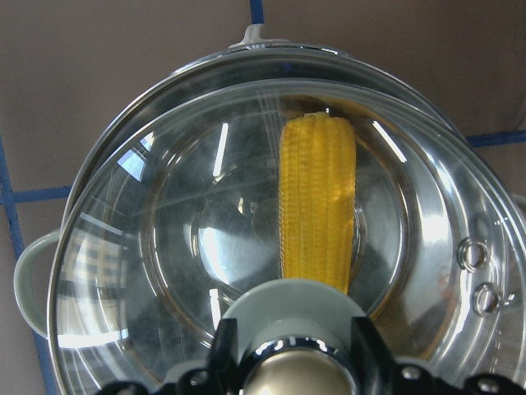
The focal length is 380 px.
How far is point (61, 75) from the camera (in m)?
0.32
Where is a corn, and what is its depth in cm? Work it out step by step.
Location: (318, 143)
Opposite edges: (279, 201), (353, 203)
Span in the image = sqrt((353 - 279)^2 + (203 - 201)^2) = 74 px
Actual span: about 4.8 cm
Depth = focal length * actual span / span in the image = 380 * 4.8 / 74 = 24.6 cm
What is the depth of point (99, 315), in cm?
21.3
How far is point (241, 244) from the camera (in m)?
0.29
